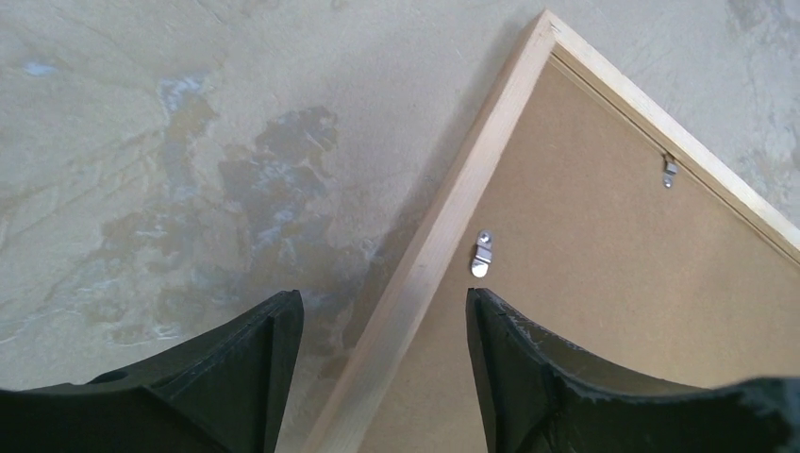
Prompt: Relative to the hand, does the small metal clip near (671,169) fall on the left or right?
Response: Right.

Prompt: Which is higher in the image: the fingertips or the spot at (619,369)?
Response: The fingertips.

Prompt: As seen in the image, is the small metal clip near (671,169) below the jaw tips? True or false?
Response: False.

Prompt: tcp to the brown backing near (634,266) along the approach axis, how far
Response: 64 mm.

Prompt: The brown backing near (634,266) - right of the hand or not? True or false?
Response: True.

